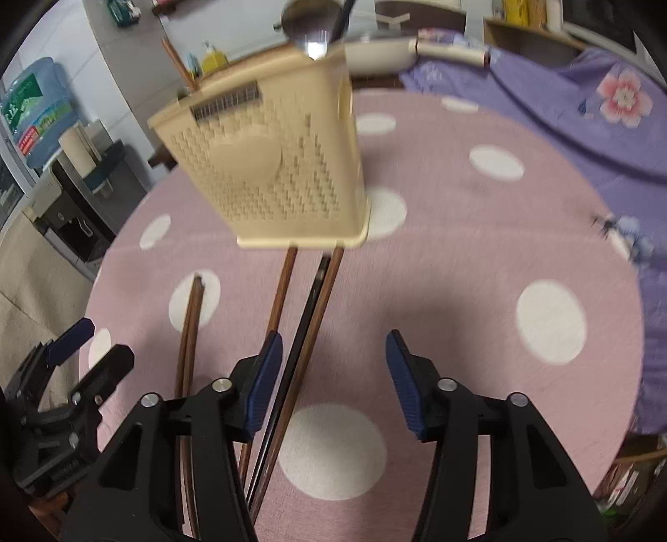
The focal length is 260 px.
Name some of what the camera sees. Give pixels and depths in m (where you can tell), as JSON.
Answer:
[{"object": "purple floral cloth", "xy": [563, 109]}, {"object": "chopsticks", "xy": [309, 334], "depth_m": 0.178}, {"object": "water dispenser", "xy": [38, 104]}]

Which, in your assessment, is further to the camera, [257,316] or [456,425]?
[257,316]

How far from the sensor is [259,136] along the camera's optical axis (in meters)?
0.138

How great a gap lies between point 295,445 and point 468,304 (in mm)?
154

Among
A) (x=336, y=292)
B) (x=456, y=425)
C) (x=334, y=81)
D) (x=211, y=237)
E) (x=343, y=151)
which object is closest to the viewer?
(x=456, y=425)

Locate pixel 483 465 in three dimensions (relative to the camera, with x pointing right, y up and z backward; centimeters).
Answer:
(9.2, -12.1, -10.1)

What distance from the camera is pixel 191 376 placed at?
180mm

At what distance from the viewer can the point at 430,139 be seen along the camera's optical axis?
0.961 ft

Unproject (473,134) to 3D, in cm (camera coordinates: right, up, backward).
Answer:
(19.8, 18.9, -28.6)

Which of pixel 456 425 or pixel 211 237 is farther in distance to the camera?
pixel 211 237

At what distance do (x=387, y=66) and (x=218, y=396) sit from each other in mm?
688

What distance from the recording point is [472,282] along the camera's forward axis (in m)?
0.173

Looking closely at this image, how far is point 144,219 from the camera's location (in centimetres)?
36.2

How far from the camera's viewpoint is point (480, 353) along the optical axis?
0.144 meters

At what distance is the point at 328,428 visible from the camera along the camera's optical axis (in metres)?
0.141

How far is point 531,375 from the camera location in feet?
0.406

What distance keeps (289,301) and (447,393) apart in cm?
15.1

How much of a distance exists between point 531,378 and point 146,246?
466 millimetres
